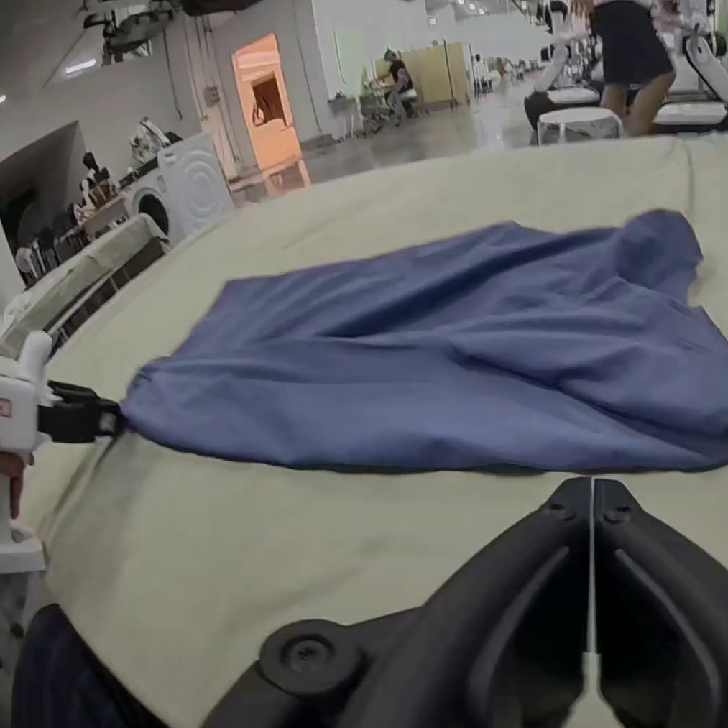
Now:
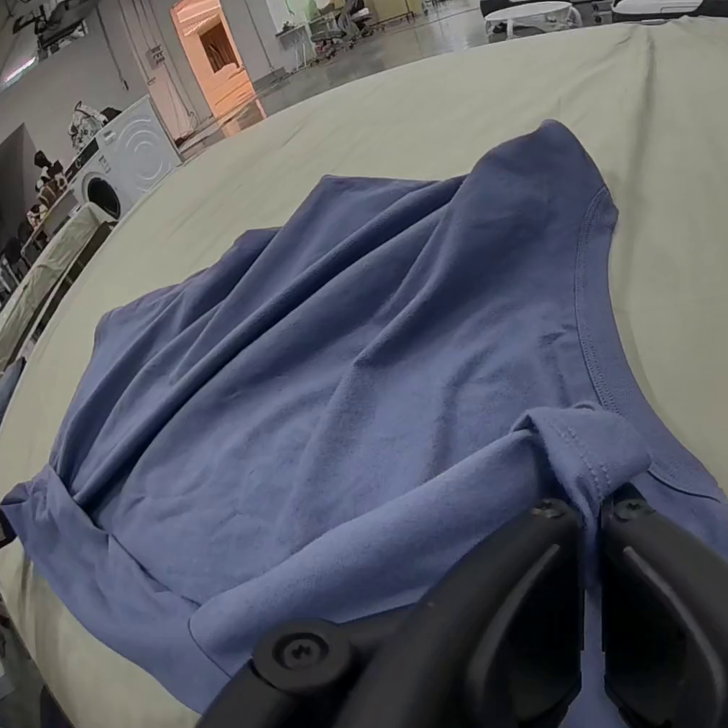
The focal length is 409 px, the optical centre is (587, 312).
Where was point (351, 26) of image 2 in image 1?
[399, 106]
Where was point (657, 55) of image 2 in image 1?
[694, 169]
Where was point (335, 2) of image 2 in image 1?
[385, 79]
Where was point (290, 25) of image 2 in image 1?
[342, 94]
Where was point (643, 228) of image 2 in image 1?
[694, 282]
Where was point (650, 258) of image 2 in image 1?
[699, 298]
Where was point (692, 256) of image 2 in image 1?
[725, 298]
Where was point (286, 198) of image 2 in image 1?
[407, 243]
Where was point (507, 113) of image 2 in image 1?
[586, 205]
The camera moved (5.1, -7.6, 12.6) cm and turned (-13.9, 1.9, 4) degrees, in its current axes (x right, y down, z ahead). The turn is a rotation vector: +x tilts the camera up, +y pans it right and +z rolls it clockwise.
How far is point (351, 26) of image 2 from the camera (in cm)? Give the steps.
In image 1: (399, 106)
Lens distortion: too large to triangulate
Depth ≈ 492.6 cm
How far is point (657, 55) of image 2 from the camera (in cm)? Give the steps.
In image 1: (694, 169)
Lens distortion: too large to triangulate
Depth ≈ 50.4 cm
